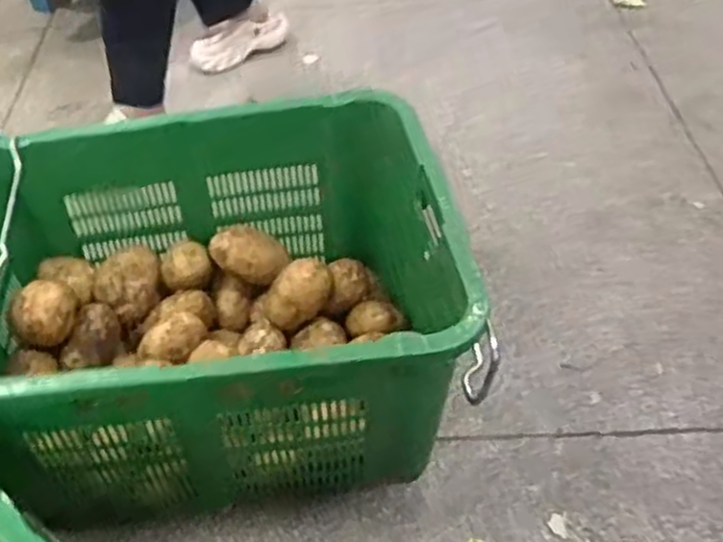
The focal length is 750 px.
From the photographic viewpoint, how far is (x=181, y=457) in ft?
3.068

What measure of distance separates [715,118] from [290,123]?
103.2cm

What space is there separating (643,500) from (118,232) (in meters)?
0.881

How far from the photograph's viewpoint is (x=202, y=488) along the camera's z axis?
0.989 meters

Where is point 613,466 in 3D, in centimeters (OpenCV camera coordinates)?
(35.4, 27.9, 111.8)

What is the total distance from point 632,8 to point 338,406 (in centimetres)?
160.4

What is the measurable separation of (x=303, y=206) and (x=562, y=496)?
59.0 centimetres

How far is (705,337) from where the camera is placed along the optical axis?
1298mm

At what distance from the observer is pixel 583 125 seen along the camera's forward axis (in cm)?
168.9

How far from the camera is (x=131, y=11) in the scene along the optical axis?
55.08 inches

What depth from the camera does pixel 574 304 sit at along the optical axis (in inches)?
52.94

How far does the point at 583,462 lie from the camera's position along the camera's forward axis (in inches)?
44.28

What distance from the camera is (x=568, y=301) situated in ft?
4.435

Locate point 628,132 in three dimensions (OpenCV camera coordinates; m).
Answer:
(0.563, -0.297, 1.675)

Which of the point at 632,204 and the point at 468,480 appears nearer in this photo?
the point at 468,480

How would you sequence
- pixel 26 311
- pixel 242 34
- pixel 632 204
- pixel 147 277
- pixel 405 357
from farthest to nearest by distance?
pixel 242 34, pixel 632 204, pixel 147 277, pixel 26 311, pixel 405 357

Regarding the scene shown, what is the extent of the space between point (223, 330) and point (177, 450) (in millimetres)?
282

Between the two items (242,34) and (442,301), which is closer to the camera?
(442,301)

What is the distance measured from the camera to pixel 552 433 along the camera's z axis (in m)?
1.167

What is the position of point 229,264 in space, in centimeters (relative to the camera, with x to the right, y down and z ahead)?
(-21.2, -1.0, 117.9)

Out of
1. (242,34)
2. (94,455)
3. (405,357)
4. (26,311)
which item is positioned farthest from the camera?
(242,34)

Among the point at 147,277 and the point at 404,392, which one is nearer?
the point at 404,392

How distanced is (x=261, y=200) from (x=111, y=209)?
25.0 cm
